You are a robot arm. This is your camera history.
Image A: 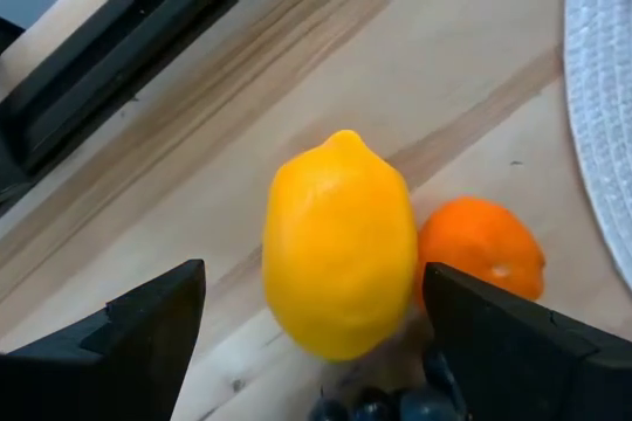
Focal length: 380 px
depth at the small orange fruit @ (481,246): 11.6 cm
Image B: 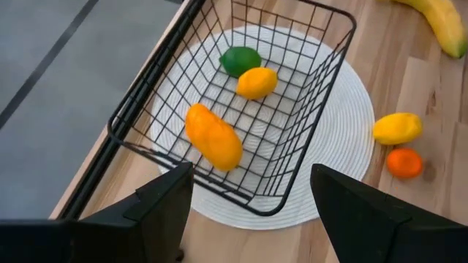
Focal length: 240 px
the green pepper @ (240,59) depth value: 39.4 cm
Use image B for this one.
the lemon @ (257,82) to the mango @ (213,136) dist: 11.0 cm
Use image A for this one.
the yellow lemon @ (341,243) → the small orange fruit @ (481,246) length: 4.7 cm
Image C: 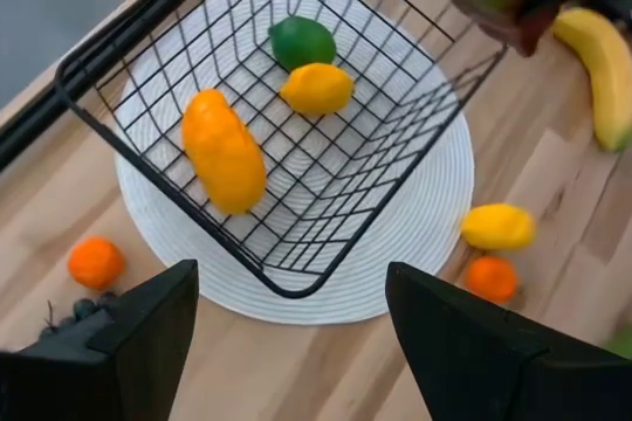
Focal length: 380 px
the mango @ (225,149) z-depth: 31.8 cm
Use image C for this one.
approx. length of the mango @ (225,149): 11.1 cm
